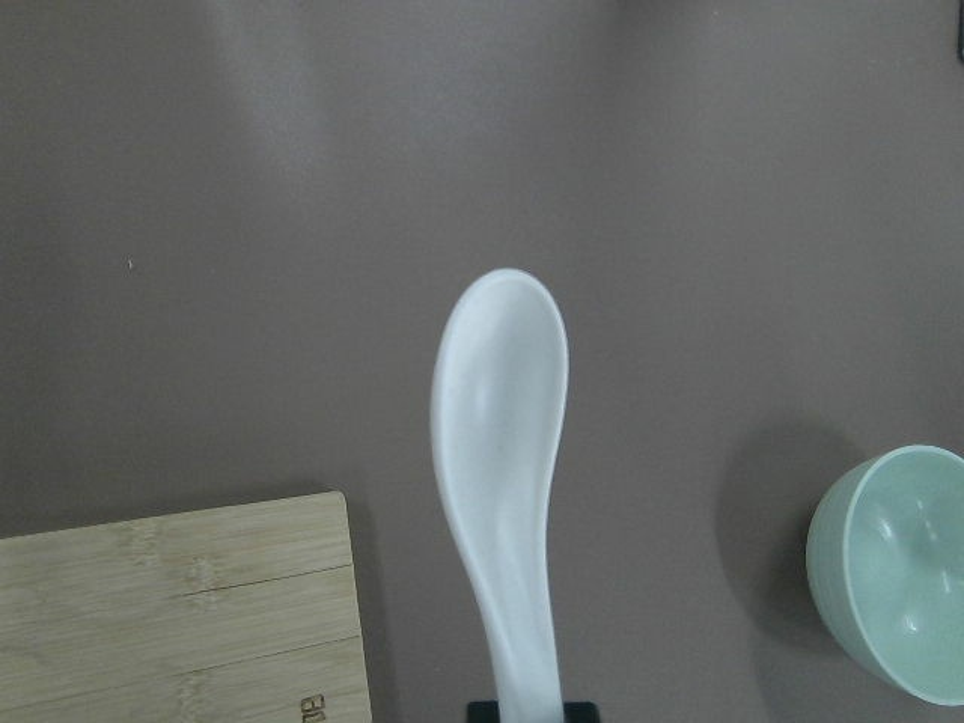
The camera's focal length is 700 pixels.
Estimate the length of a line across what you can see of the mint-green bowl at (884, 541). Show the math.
Actual size: about 11.6 cm
Edge pixels: (884, 454), (884, 680)
Apparent size = 680 - 454 = 226 px
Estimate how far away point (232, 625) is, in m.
0.30
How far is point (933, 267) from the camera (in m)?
0.51
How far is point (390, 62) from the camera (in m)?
0.40
